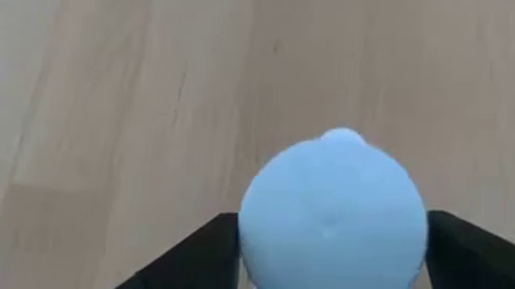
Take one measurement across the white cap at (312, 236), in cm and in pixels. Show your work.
True size ~ 3.7 cm
Opposite edges: (241, 236), (426, 236)
Size in the image = 426 - 241 = 185 px
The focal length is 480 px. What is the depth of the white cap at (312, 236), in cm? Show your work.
Distance = focal length * true size / size in the image = 480 * 3.7 / 185 = 9.6 cm
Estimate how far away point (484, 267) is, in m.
0.080
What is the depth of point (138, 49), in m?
0.207
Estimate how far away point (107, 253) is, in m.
0.184
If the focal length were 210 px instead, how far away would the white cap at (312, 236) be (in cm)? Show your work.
Distance = focal length * true size / size in the image = 210 * 3.7 / 185 = 4.2 cm
